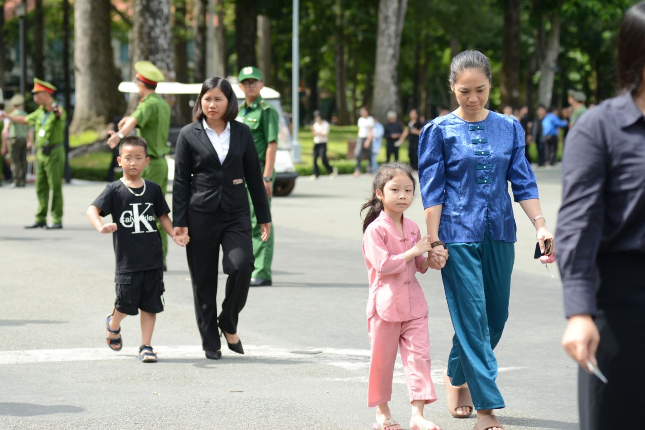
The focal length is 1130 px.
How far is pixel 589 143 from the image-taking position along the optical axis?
10.4 ft

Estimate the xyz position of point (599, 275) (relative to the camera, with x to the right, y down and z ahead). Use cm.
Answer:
(79, 17, 321)

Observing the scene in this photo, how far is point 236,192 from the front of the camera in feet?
23.6

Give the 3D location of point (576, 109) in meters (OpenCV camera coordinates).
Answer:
(4.60, -1.92, 20.38)

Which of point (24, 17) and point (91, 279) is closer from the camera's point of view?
point (91, 279)

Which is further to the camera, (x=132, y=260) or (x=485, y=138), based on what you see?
(x=132, y=260)

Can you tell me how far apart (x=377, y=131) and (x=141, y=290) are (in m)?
22.6

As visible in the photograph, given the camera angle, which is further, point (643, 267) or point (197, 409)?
point (197, 409)

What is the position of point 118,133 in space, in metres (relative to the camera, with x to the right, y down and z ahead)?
(-1.85, -0.74, 10.26)

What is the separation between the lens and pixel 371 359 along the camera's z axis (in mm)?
5354

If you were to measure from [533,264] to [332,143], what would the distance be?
25.7m

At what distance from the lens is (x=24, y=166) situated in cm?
2475

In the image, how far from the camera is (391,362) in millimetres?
5392

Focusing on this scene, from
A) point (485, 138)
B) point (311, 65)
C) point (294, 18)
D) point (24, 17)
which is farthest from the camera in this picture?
point (311, 65)

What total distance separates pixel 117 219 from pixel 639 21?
459 centimetres

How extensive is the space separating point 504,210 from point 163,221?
2678mm

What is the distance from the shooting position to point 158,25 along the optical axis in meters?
25.7

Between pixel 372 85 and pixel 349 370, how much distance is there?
64169 millimetres

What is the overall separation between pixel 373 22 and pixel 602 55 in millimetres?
22105

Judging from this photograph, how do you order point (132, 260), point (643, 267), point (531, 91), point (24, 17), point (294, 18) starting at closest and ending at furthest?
1. point (643, 267)
2. point (132, 260)
3. point (294, 18)
4. point (24, 17)
5. point (531, 91)

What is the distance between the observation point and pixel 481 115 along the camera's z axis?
5370mm

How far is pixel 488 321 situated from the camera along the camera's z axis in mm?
5487

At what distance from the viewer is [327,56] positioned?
2547 inches
